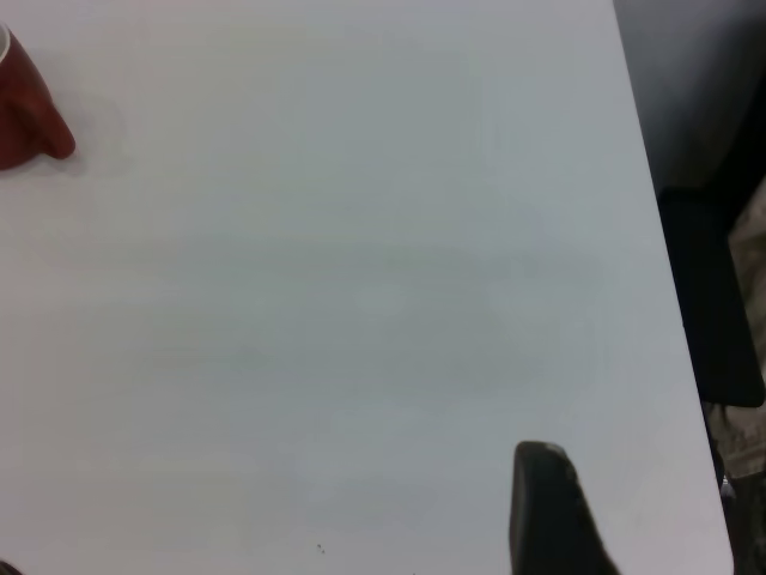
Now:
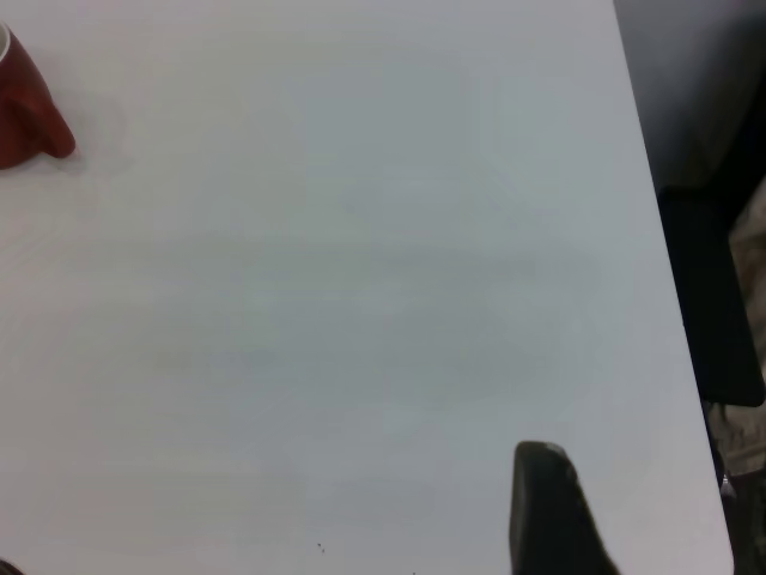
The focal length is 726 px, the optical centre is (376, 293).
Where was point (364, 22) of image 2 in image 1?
[364, 23]
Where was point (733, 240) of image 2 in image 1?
[732, 241]
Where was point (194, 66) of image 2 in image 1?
[194, 67]
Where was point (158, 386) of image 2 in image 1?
[158, 387]
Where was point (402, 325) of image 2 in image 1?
[402, 326]
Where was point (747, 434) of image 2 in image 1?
[748, 435]
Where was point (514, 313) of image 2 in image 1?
[513, 314]
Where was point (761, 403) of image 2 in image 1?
[761, 403]
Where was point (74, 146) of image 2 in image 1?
[74, 147]
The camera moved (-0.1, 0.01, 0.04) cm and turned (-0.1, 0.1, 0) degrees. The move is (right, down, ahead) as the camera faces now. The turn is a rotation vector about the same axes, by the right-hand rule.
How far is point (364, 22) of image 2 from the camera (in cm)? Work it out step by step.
In image 1: (364, 23)
Lens distortion: small
Without the rotation = (364, 23) rotated by (0.1, -0.1, 0) degrees = (363, 22)
Disparity in x = 363 − 364 = -1 px, too small to triangulate
Estimated depth ≈ 61.6 cm
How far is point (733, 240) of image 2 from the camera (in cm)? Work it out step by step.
In image 1: (732, 241)
Lens distortion: small
Without the rotation = (732, 241) rotated by (0.1, -0.1, 0) degrees = (730, 240)
Disparity in x = 730 − 733 = -3 px, too small to triangulate
Estimated depth ≈ 87.3 cm
